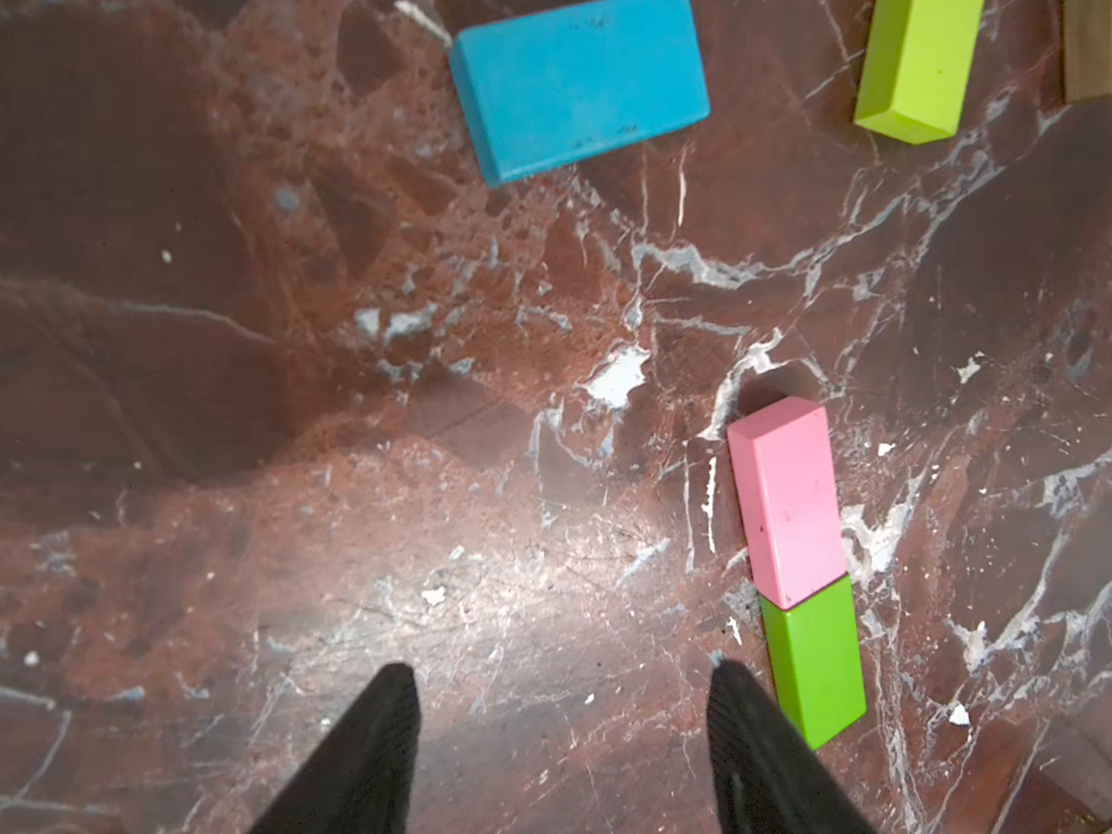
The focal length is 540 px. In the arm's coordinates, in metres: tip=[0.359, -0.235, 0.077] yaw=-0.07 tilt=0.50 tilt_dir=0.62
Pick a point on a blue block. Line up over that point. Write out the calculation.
Blue block: pixel (575, 82)
Spot straight below the gripper: (479, 541)
Gap right in the image ≈ 0.021 m
Gap up in the image ≈ 0.111 m
Image right, in the arm's axes = (cos(yaw), sin(yaw)) = (cos(-0.07), sin(-0.07)) = (0.998, -0.070)
Image up, in the arm's axes = (-sin(yaw), cos(yaw)) = (0.070, 0.998)
Move = gap right × image right + gap up × image up = 0.021 × (0.998, -0.070) + 0.111 × (0.070, 0.998) = (0.029, 0.109) m
Goal = tip + move = (0.359, -0.235) + (0.029, 0.109) = (0.388, -0.126) m
Distance to move = √(0.029² + 0.109²) = 0.113 m
Lined up already (within 0.02 m)? 0.113 ≥ 0.02, so no
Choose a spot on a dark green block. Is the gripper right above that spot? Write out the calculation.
Dark green block: pixel (810, 633)
Spot straight below the gripper: (479, 541)
Gap right in the image ≈ 0.111 m
Gap up in the image ≈ -0.045 m
Image right, in the arm's axes = (cos(yaw), sin(yaw)) = (cos(-0.07), sin(-0.07)) = (0.998, -0.070)
Image up, in the arm's axes = (-sin(yaw), cos(yaw)) = (0.070, 0.998)
Move = gap right × image right + gap up × image up = 0.111 × (0.998, -0.070) + (-0.045) × (0.070, 0.998) = (0.108, -0.053) m
Goal = tip + move = (0.359, -0.235) + (0.108, -0.053) = (0.467, -0.288) m
Distance to move = √(0.108² + (-0.053)²) = 0.120 m
Lined up (within 0.02 m)? 0.120 ≥ 0.02, so no
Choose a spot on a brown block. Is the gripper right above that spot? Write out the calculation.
Brown block: pixel (1104, 32)
Spot straight below the gripper: (479, 541)
Gap right in the image ≈ 0.229 m
Gap up in the image ≈ 0.150 m
Image right, in the arm's axes = (cos(yaw), sin(yaw)) = (cos(-0.07), sin(-0.07)) = (0.998, -0.070)
Image up, in the arm's axes = (-sin(yaw), cos(yaw)) = (0.070, 0.998)
Move = gap right × image right + gap up × image up = 0.229 × (0.998, -0.070) + 0.150 × (0.070, 0.998) = (0.239, 0.134) m
Goal = tip + move = (0.359, -0.235) + (0.239, 0.134) = (0.598, -0.101) m
Distance to move = √(0.239² + 0.134²) = 0.274 m
Lined up (within 0.02 m)? 0.274 ≥ 0.02, so no
